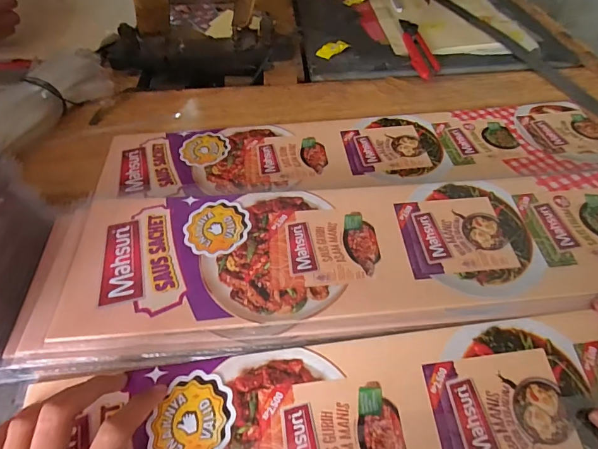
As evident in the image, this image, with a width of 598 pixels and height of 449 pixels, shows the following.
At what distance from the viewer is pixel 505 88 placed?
0.523 meters

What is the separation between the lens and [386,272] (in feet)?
0.987

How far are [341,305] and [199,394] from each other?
0.363ft

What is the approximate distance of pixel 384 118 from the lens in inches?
18.38

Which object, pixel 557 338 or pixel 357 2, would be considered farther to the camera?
pixel 357 2

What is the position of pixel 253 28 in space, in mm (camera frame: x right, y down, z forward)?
(-62, -274, 557)

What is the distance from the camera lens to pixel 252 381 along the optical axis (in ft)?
0.860

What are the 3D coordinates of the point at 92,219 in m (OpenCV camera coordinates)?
(-0.168, -0.004, 0.337)

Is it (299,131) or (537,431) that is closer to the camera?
(537,431)

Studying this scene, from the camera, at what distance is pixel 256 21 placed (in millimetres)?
551

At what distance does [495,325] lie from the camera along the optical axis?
0.889 feet

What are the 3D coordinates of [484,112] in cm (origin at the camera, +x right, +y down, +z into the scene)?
(22.9, -13.8, 46.7)

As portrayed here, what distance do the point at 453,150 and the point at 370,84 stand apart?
16.4 centimetres

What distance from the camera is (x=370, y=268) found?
0.995 feet

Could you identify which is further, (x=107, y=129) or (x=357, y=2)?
(x=357, y=2)

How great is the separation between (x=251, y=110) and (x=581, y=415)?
0.438 metres

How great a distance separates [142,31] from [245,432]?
534 millimetres

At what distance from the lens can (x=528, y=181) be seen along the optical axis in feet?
1.173

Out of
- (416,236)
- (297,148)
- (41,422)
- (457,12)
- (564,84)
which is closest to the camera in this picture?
(41,422)

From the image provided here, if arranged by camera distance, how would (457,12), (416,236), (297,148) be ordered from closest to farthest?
(416,236) → (297,148) → (457,12)

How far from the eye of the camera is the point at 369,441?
0.239m

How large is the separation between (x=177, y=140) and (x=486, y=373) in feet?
1.240

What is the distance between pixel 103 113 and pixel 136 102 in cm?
4.1
